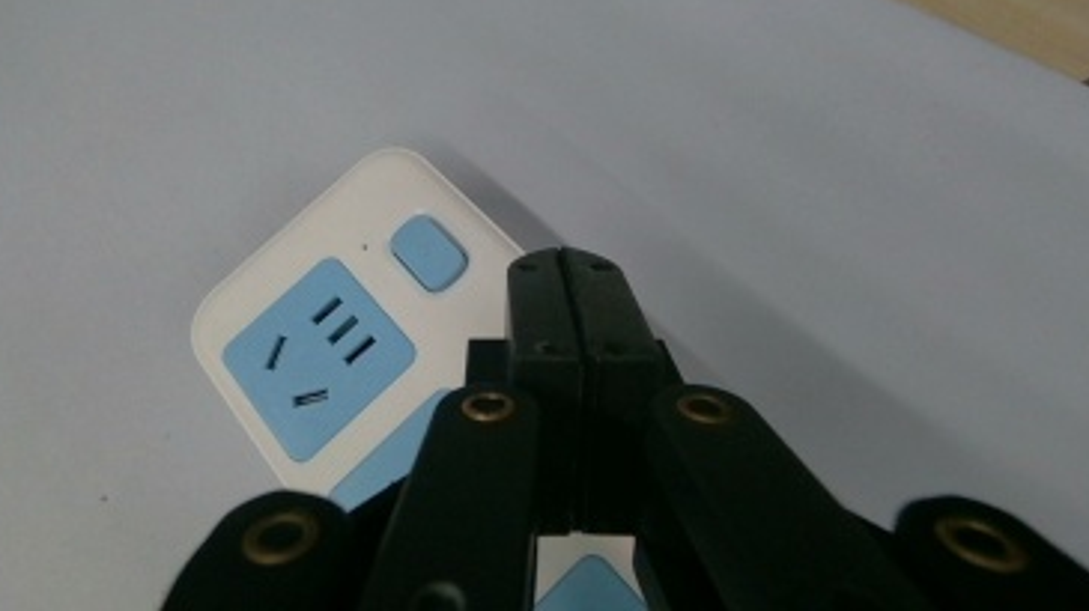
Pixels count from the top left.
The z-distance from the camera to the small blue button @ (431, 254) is 14 cm.
